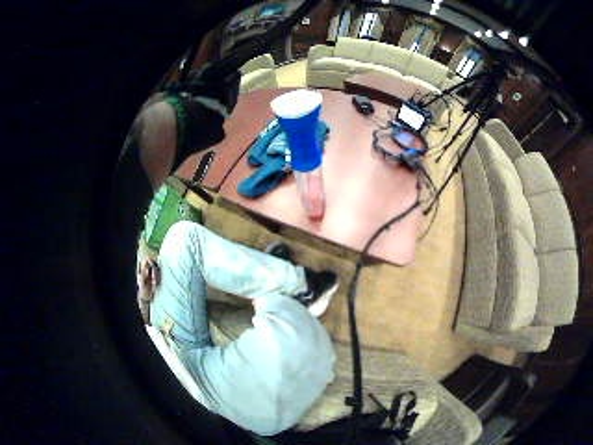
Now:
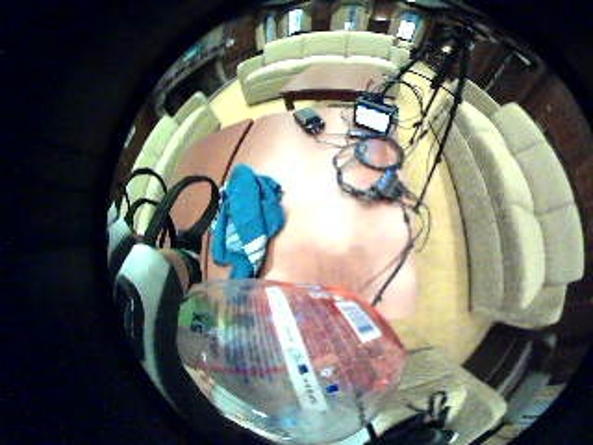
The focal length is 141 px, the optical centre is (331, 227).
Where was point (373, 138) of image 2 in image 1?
[408, 131]
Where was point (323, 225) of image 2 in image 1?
[353, 165]
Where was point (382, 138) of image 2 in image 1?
[415, 133]
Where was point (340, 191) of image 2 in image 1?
[371, 154]
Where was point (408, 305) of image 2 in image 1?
[407, 254]
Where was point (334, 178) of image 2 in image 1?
[370, 144]
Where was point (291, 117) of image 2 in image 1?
[349, 97]
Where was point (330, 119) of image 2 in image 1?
[379, 109]
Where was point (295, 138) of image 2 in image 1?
[348, 110]
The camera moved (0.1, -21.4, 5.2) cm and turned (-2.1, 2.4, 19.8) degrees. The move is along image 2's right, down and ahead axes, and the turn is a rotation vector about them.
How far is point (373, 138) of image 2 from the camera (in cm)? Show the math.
Same point in image 1: (408, 131)
Lens distortion: too large to triangulate
Depth by eye ≈ 41.2 cm
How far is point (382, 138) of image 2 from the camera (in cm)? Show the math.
Same point in image 1: (415, 133)
Lens distortion: too large to triangulate
Depth by eye ≈ 41.0 cm
